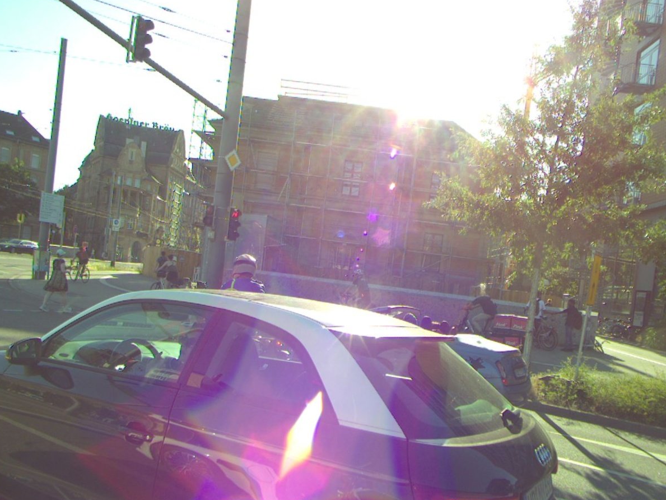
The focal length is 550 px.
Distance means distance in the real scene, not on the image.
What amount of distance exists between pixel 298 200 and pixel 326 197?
215 centimetres

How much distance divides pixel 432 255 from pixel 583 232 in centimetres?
2911

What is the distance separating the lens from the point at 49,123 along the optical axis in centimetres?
2551

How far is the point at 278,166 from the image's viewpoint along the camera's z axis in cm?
3943

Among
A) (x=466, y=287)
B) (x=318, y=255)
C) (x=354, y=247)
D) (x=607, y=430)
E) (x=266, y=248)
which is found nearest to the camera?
(x=607, y=430)

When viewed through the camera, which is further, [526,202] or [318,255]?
[318,255]

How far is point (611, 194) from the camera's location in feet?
32.2

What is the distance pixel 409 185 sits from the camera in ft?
128

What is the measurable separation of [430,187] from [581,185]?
3021cm

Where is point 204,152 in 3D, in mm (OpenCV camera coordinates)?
(-8807, -6447, 38931)

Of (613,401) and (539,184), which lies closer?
(613,401)

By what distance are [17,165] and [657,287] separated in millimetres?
78524

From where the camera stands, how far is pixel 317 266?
1495 inches

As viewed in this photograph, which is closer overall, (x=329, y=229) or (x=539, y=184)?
(x=539, y=184)

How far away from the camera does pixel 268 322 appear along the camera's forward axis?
2.35 m

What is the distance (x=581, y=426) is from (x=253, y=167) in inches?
1330

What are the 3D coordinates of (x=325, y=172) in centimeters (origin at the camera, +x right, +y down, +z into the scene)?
(-47, -510, 3851)

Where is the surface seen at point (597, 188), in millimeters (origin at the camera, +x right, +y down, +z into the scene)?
(4393, -981, 9163)

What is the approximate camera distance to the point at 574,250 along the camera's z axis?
9648 mm

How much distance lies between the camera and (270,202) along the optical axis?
38.1 metres

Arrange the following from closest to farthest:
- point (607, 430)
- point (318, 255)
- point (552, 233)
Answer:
point (607, 430) → point (552, 233) → point (318, 255)

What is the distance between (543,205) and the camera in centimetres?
945

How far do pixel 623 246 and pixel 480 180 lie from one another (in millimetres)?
2759
